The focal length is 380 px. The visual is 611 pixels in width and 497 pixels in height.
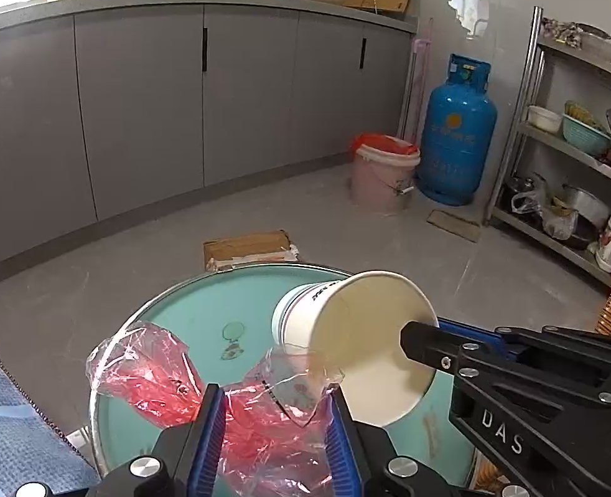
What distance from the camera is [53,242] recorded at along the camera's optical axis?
1.00 m

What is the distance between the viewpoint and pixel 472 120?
141.7cm

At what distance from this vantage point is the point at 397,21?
5.314ft

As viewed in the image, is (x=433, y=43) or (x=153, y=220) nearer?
(x=153, y=220)

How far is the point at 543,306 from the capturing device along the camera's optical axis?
1.14m

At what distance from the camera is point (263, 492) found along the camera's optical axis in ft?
0.38

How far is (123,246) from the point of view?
112.5cm

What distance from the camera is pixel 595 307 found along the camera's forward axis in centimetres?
120.3

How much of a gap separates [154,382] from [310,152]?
1.59 m

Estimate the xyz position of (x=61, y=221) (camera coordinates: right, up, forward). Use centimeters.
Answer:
(-72.8, 10.4, 99.1)

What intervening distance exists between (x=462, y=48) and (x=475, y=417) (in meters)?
1.93

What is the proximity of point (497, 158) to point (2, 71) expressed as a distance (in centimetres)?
189.3

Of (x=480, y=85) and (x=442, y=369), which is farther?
(x=480, y=85)

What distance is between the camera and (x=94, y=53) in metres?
0.83

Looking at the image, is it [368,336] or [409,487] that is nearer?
[409,487]

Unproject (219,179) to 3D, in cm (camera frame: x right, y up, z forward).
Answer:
(-30.8, 25.9, 137.4)

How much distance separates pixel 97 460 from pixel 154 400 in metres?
0.05

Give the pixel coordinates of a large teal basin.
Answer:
[174,323]

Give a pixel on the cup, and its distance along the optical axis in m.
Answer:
(358,340), 0.177 m
